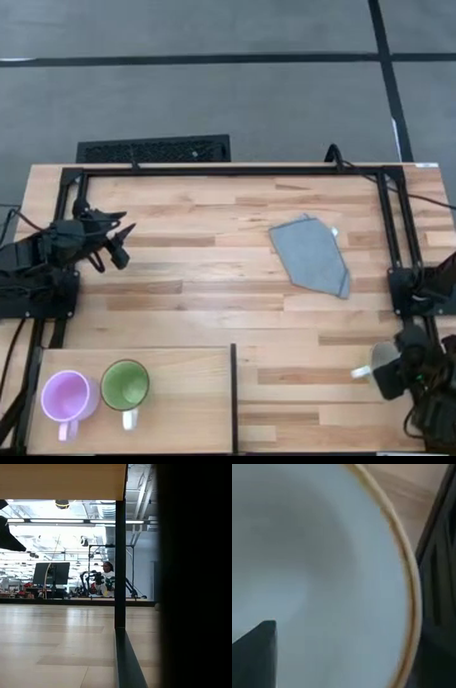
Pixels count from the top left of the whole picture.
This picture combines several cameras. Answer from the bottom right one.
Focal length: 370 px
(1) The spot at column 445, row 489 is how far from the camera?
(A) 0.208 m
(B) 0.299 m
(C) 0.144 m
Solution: A
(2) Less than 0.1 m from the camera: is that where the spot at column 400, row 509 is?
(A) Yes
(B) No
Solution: B
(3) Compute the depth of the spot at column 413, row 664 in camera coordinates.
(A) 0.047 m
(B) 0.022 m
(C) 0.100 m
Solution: C
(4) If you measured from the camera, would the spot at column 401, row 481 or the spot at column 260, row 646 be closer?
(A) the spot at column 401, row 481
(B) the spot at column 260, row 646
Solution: B
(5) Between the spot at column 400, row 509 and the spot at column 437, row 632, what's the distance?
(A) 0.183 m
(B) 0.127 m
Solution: B
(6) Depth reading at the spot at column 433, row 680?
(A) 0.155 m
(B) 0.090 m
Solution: B
